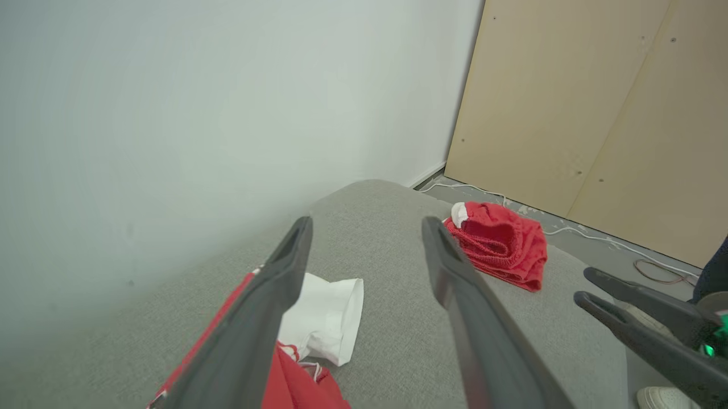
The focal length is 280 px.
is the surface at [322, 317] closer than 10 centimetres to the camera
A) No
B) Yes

A) No

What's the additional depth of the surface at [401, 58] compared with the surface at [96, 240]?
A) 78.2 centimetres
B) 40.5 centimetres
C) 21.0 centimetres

B) 40.5 centimetres

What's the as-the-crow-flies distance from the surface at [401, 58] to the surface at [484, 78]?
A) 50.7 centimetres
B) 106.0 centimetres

A) 50.7 centimetres

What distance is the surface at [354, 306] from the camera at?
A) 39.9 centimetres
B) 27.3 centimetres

B) 27.3 centimetres

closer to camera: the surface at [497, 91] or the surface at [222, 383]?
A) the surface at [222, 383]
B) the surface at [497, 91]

A) the surface at [222, 383]

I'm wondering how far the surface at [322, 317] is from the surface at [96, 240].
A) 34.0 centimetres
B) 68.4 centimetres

A) 34.0 centimetres

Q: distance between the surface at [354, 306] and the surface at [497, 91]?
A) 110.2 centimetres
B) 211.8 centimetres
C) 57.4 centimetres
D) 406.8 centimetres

A) 110.2 centimetres

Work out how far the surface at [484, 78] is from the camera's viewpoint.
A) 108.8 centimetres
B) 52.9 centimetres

A) 108.8 centimetres

